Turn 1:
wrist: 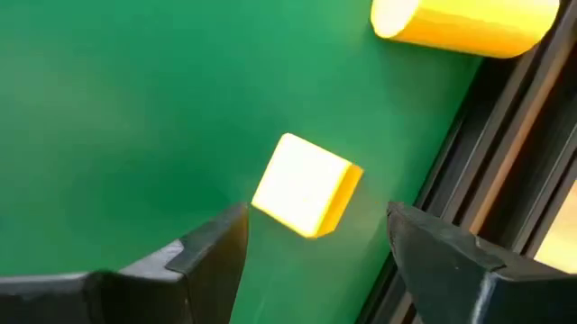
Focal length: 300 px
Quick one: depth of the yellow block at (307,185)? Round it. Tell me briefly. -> Its depth is about 11 centimetres.
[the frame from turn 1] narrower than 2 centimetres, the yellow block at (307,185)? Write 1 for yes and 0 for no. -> 0
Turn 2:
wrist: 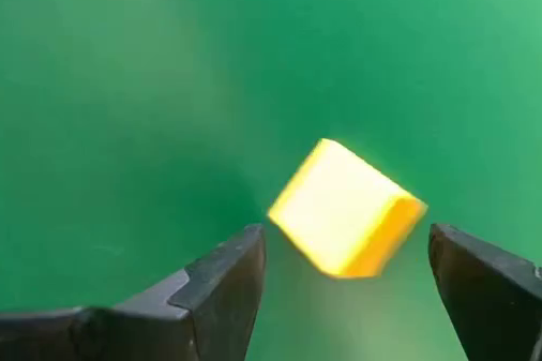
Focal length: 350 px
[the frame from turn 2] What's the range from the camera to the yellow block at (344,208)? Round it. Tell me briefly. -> Close to 10 centimetres.
